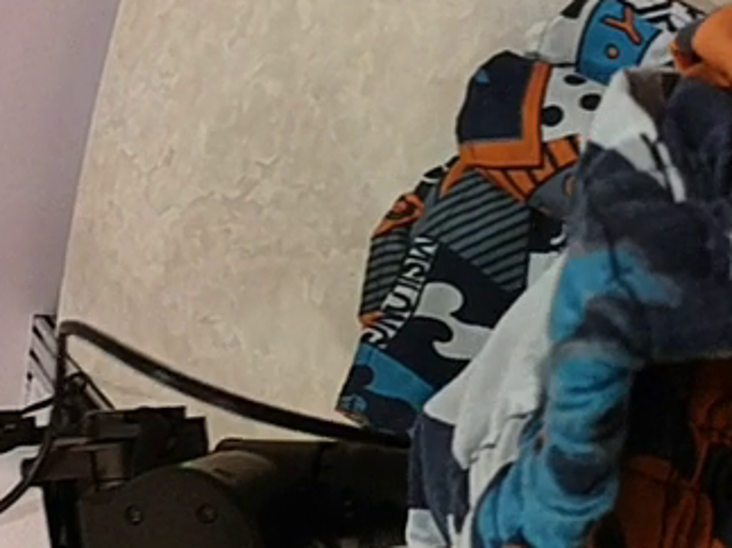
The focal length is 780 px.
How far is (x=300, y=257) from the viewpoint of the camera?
49.5 cm

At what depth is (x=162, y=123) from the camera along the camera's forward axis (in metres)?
0.635

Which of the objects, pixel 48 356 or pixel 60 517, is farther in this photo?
pixel 48 356

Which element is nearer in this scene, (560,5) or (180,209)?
(560,5)

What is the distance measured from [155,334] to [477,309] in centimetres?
35.8

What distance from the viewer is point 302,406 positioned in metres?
0.489

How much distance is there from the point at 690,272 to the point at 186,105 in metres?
0.590

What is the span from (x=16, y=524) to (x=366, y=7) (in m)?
0.348

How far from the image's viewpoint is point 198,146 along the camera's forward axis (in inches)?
23.22

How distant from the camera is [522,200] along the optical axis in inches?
12.80

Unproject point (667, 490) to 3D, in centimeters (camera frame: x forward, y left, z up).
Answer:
(8.1, -3.3, -2.5)

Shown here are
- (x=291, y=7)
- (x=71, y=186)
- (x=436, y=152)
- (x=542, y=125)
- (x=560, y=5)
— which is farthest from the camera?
(x=71, y=186)

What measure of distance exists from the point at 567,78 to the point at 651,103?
0.805 feet

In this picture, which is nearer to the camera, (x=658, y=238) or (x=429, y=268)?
(x=658, y=238)

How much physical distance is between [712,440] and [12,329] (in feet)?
2.772

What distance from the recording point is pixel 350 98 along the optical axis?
18.29 inches

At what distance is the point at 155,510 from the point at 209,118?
0.392m

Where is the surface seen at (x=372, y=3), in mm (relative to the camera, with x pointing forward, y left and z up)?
(453, -2, 164)

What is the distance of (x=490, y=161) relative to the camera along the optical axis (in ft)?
1.082

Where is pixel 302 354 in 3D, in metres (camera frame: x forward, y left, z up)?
(0.491, 0.041, -0.051)

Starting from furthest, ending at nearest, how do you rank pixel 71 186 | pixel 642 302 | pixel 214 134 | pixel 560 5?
pixel 71 186
pixel 214 134
pixel 560 5
pixel 642 302

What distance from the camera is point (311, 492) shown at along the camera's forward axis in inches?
11.75

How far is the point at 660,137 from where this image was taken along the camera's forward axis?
0.068 metres
